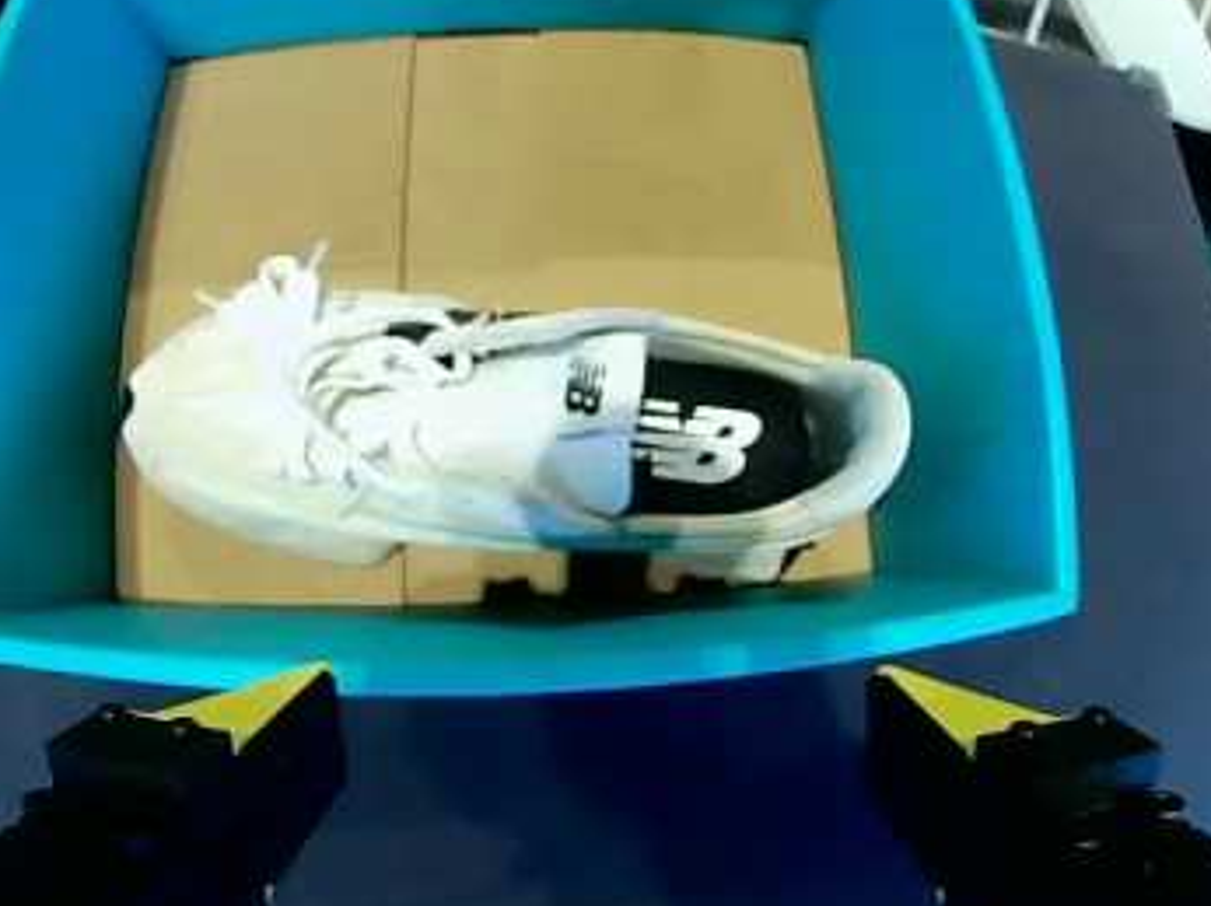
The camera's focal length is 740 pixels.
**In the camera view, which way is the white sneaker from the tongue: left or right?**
Left

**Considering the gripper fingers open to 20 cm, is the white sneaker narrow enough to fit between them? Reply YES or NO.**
YES

